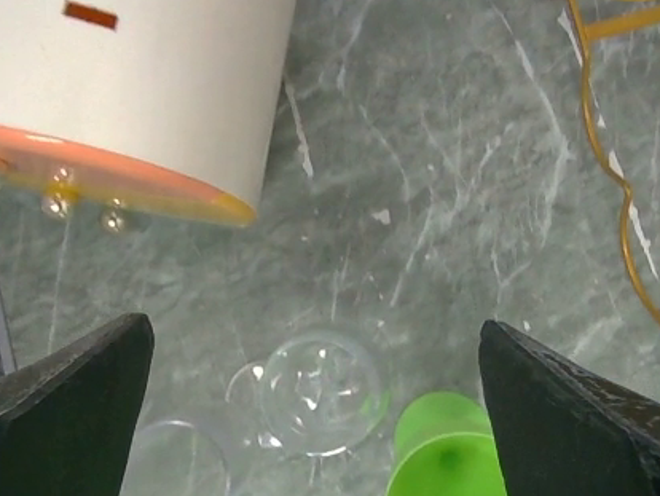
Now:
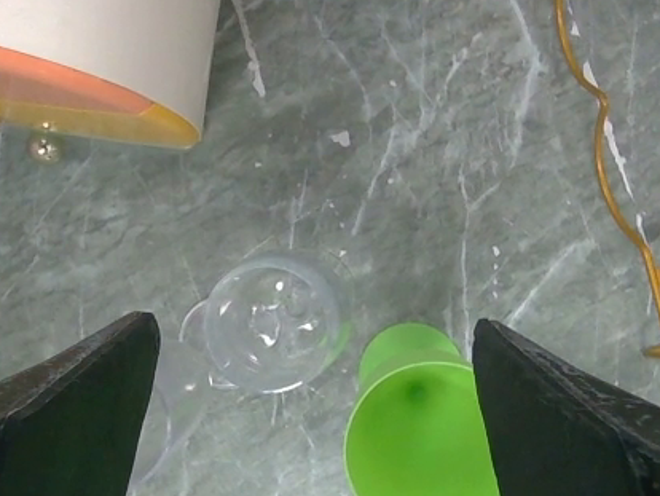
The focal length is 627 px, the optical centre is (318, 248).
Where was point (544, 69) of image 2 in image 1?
[572, 157]
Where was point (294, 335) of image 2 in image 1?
[334, 400]
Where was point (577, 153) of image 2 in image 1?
[604, 235]
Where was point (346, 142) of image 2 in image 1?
[387, 220]
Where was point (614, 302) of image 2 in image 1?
[642, 378]
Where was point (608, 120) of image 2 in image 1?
[633, 205]
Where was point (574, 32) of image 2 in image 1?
[600, 124]
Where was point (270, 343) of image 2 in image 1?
[312, 407]
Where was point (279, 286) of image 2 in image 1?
[322, 353]
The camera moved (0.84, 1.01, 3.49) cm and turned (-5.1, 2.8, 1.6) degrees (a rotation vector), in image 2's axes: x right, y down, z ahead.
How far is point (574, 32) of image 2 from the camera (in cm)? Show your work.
Same point in image 1: (600, 124)
Lens distortion: small
Without the rotation = (600, 124) rotated by (5.1, -2.8, -1.6) degrees = (565, 61)
Shift in y = 61 - 32 = 29 px
Pixels from centre = 61 - 248 = -187 px
Depth = (focal length * move down - pixels from centre * move ahead) / shift = (627 * 1.01 - (-187) * 3.49) / 29 = (633.27 - (-652.63)) / 29 = 1285.9 / 29 = 44.3 cm
